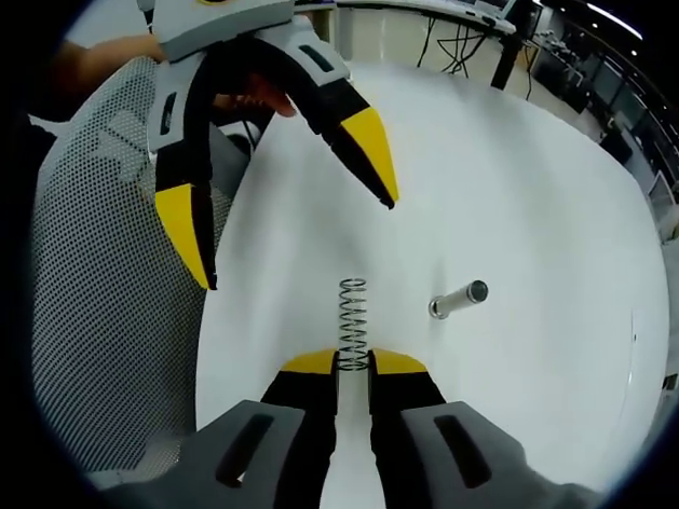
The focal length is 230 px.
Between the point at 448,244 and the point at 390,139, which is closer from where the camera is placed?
the point at 448,244

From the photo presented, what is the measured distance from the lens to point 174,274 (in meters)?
0.168

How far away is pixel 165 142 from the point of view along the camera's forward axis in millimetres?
74

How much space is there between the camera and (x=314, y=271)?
16.5cm

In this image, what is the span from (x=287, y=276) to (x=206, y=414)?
135 millimetres

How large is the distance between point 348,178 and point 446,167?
10.0 centimetres

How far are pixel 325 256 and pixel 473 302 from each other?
0.107 meters

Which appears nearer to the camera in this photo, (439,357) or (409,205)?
(439,357)

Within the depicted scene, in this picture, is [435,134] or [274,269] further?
[435,134]

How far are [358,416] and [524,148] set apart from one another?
36.5 cm

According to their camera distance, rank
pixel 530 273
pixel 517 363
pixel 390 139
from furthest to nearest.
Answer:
pixel 390 139 → pixel 530 273 → pixel 517 363

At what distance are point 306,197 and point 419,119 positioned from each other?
17.3 cm

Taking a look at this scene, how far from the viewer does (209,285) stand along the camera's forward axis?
88mm

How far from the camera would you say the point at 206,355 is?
0.470 ft

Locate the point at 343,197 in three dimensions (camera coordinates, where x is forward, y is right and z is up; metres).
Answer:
(0.187, 0.004, 0.047)

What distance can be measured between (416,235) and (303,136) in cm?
15.7

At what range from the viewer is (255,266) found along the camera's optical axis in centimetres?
16.8

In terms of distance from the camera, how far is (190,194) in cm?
8.0

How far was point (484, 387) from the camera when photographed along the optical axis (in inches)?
4.86

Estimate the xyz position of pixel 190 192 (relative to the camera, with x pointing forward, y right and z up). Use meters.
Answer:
(0.080, -0.063, 0.026)

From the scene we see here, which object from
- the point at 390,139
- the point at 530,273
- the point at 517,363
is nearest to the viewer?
the point at 517,363

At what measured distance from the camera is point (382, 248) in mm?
169

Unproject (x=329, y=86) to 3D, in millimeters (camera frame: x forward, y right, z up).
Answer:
(91, -5, 82)
